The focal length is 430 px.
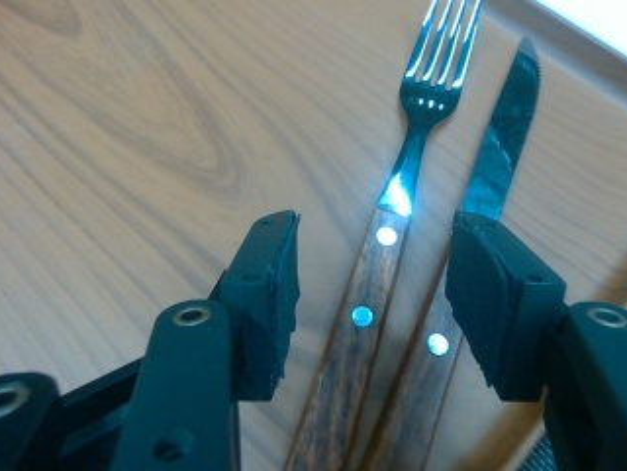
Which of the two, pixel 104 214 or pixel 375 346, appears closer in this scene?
pixel 375 346

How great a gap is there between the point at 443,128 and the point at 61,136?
144mm

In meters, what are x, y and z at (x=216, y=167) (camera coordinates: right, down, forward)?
(-0.035, -0.025, 0.157)

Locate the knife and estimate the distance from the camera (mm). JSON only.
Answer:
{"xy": [502, 128], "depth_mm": 156}

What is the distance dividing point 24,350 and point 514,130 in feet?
0.591

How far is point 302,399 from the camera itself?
12.3cm

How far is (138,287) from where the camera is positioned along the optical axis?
139 millimetres

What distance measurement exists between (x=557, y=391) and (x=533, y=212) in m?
0.092

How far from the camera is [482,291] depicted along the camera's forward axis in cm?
8.1

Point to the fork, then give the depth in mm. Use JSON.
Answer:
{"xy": [414, 138], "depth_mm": 158}

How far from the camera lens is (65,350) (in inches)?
5.17

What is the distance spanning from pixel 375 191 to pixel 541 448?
0.306ft

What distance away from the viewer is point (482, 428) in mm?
118

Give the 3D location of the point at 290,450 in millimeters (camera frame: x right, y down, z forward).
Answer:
(-6, 58, 115)

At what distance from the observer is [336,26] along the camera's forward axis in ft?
0.607

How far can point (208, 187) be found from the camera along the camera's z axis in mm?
154

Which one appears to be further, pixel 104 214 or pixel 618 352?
pixel 104 214

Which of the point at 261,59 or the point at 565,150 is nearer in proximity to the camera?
the point at 565,150

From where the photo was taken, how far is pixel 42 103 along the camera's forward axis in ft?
0.562
